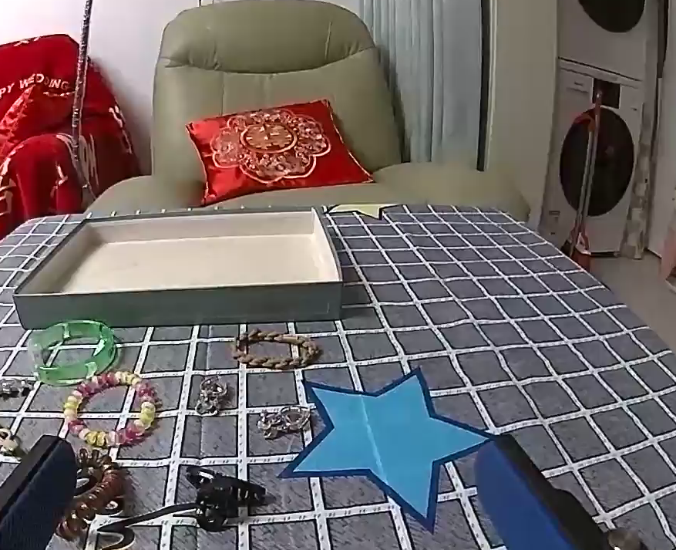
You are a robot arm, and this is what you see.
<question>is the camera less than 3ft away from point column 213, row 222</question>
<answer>Yes</answer>
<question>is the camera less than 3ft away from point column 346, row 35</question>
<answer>No</answer>
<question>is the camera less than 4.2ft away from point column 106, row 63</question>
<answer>No</answer>
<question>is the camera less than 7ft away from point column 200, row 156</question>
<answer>Yes</answer>
